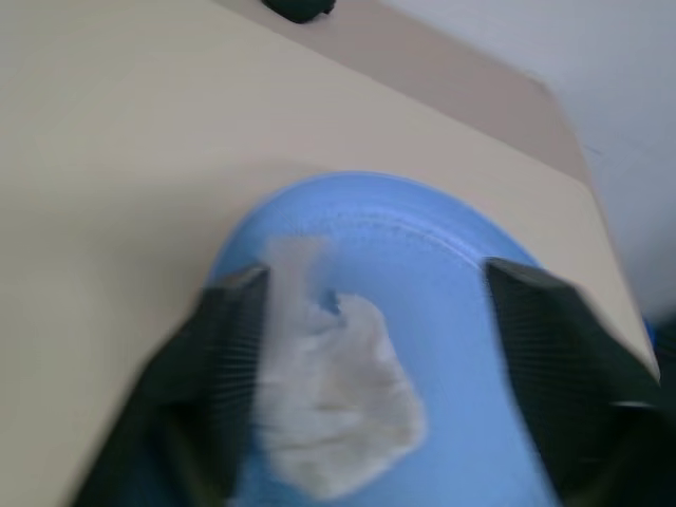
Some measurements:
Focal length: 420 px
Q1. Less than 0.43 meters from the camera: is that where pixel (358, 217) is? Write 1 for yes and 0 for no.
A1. 1

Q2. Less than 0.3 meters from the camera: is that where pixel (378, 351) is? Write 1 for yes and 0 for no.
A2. 1

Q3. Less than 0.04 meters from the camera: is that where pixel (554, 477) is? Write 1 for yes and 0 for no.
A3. 0

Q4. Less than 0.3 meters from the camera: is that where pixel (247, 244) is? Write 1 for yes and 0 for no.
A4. 1

